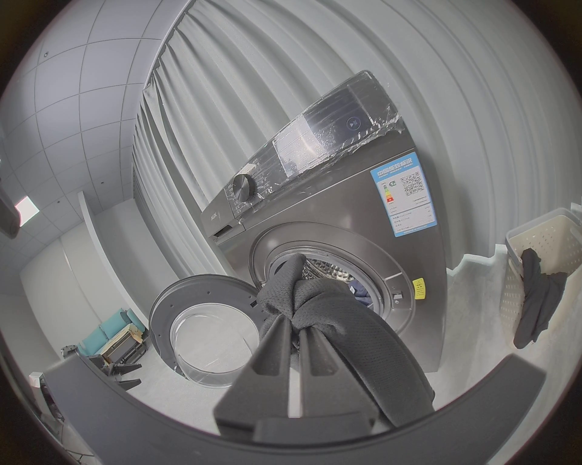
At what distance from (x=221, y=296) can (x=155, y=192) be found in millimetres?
2120

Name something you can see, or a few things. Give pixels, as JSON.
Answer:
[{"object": "cream laundry basket", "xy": [546, 254]}, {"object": "black garment", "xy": [534, 297]}]

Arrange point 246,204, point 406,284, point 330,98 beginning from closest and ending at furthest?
point 330,98 → point 406,284 → point 246,204

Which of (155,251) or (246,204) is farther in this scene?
(155,251)

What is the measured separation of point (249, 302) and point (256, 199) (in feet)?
1.102

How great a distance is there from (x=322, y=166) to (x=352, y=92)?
118 millimetres

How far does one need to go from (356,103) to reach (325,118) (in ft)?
0.161

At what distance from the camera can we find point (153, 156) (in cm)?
135.3

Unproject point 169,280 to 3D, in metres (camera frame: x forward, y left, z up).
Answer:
(3.178, 2.980, -1.200)

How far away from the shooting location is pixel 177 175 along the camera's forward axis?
1.284 meters

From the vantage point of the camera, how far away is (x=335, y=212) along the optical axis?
0.258 m

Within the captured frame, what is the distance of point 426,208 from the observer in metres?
0.181

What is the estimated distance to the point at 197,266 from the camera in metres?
1.802

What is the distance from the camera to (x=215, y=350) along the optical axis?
16.79 inches

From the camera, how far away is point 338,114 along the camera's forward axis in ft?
0.601

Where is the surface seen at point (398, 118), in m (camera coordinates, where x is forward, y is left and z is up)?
(0.145, -0.133, 0.142)

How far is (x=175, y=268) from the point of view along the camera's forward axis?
3.163m

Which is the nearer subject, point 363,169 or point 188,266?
point 363,169
